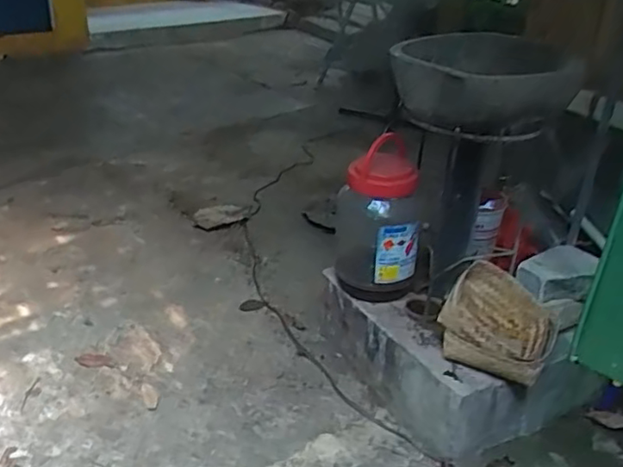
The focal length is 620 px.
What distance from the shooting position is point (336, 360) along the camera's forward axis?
1798mm

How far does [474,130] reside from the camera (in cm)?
137.7

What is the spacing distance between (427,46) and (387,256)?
540 millimetres

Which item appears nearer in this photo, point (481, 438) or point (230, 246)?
point (481, 438)

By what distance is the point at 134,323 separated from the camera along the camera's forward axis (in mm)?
1886

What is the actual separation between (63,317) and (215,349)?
492 mm

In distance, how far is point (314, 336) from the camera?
1.87 meters

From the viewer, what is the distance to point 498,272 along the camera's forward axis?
1553 mm

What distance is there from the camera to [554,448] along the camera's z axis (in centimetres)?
155.1

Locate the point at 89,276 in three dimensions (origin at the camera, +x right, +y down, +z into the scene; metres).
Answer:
(-0.770, 0.148, 2.161)

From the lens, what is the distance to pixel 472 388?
1406 mm

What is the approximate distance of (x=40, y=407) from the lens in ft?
5.15

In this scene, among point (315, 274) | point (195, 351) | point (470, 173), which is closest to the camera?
point (470, 173)

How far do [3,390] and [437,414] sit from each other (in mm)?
1100

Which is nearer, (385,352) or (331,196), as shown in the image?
(385,352)

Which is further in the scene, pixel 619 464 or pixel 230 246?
pixel 230 246

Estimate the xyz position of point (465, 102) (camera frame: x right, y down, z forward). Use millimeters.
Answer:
(332, -281, 1344)

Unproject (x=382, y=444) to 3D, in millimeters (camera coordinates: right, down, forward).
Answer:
(170, 505, 1494)

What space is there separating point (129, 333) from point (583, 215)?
4.559ft

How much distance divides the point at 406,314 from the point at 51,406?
0.93m

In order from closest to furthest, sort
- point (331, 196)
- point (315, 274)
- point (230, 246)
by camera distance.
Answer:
point (315, 274) < point (230, 246) < point (331, 196)

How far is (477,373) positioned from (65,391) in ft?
3.42

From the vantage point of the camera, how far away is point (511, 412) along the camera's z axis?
1.56m
